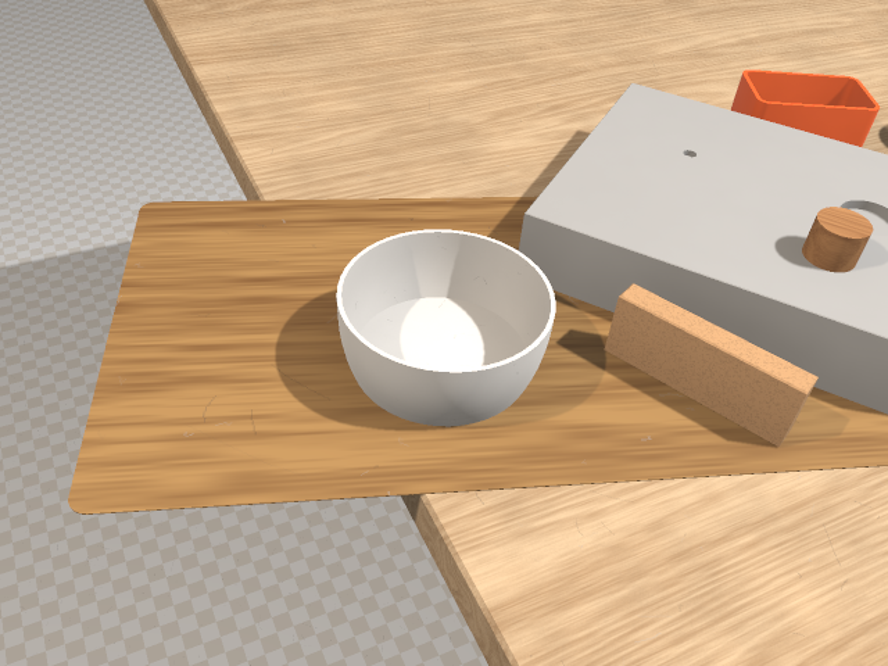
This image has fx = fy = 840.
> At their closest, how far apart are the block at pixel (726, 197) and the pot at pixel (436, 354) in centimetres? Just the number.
3.1
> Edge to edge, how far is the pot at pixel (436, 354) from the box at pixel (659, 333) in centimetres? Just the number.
3.5
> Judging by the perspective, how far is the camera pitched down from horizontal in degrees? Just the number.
43
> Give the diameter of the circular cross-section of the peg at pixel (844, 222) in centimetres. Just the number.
2.8
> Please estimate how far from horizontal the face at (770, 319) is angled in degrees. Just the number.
90
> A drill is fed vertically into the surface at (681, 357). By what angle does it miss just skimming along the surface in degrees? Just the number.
0
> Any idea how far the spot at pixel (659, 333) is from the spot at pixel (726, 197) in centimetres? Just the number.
11.7
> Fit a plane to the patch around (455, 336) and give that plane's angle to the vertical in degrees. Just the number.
90
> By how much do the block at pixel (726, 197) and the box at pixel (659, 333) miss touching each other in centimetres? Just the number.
1.8
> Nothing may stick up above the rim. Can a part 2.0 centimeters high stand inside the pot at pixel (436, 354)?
yes
